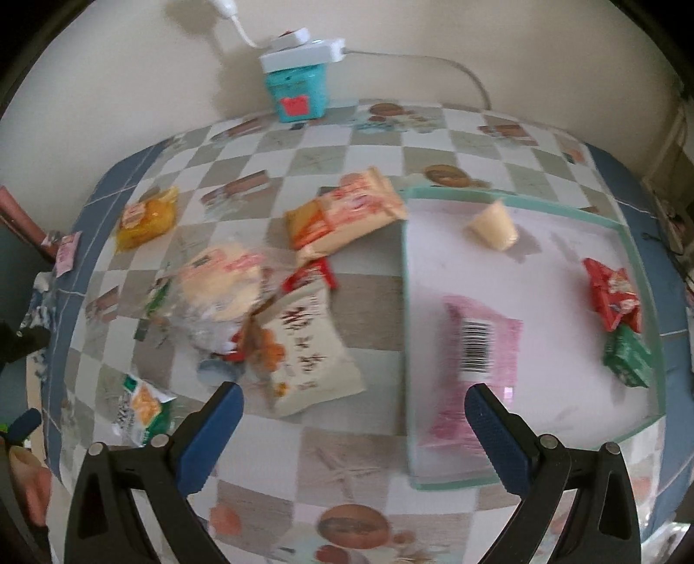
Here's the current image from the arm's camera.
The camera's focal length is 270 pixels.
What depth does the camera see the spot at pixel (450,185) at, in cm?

Around 25.1 centimeters.

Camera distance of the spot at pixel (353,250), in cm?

Estimated at 22.8 centimeters.

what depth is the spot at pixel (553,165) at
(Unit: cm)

Approximately 26.4 centimeters.

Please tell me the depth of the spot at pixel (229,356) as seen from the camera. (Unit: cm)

The spot at pixel (229,356) sits about 18.3 centimeters away.

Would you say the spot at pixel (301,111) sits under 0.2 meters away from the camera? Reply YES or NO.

NO

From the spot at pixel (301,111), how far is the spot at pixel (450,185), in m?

About 0.248 meters, straight-line.

